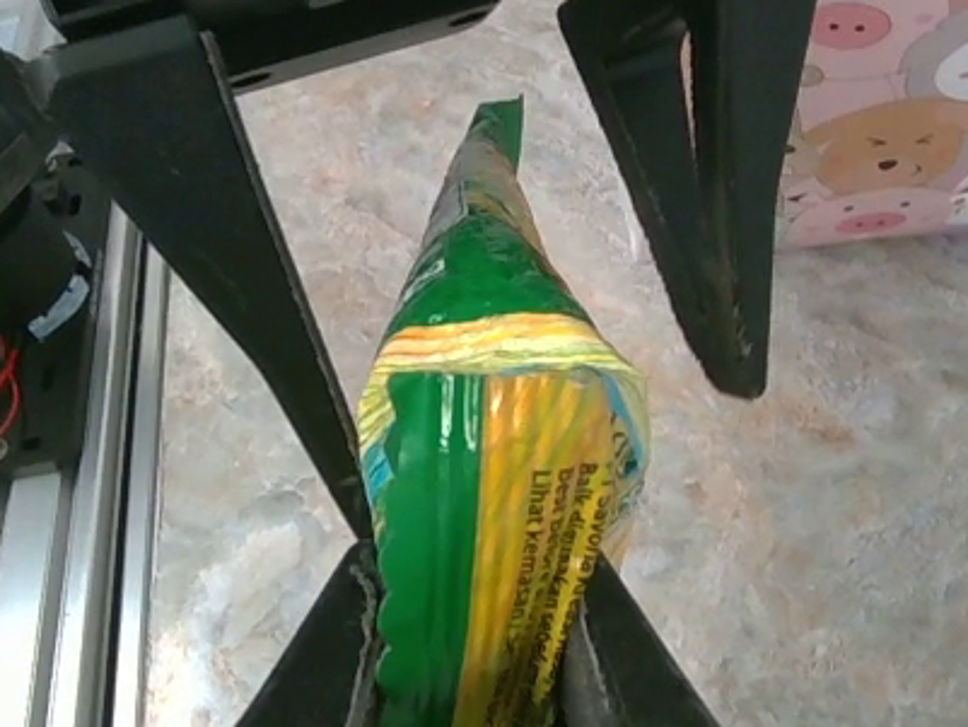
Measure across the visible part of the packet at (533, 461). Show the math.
Real size: about 2.3 cm
Edge pixels: (360, 461), (648, 461)
Size in the image = 648 - 360 = 288 px
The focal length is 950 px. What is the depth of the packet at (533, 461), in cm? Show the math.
Distance = focal length * real size / size in the image = 950 * 2.3 / 288 = 7.6 cm
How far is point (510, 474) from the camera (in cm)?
7.0
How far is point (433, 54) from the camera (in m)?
0.570
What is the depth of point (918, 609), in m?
0.334
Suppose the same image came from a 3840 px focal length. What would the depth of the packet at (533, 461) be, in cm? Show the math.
Distance = focal length * real size / size in the image = 3840 * 2.3 / 288 = 30.7 cm
